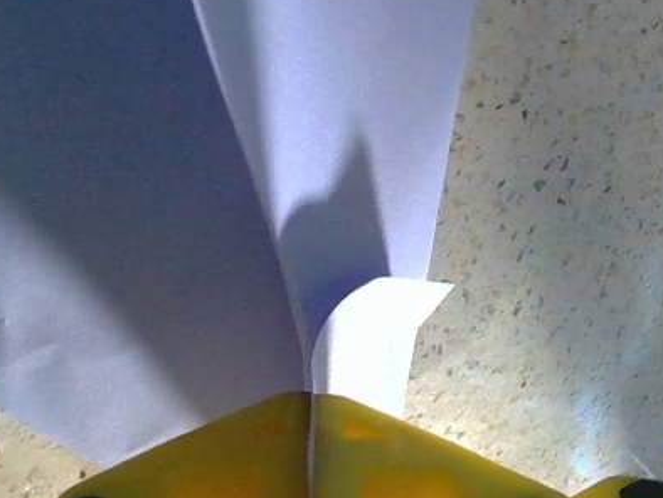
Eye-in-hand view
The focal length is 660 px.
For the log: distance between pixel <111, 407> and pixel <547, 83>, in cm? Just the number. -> 11.5
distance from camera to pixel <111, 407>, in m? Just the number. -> 0.109
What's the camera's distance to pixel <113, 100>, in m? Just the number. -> 0.089
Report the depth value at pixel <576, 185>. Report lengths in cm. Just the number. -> 17.3
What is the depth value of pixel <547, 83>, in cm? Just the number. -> 15.0
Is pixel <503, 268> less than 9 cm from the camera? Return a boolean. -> False
